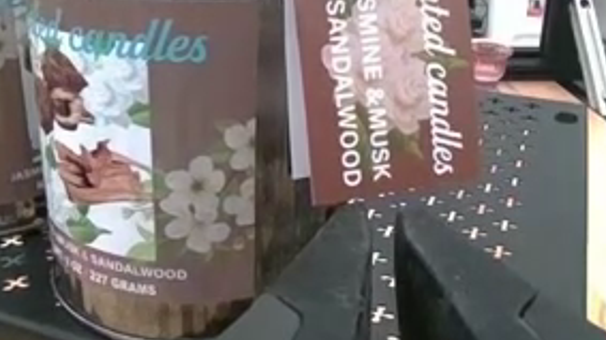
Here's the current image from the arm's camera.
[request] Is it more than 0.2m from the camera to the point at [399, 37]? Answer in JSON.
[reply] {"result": false}
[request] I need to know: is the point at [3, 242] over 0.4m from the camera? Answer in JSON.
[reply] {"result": false}
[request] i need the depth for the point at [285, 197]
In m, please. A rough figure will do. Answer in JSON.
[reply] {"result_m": 0.15}
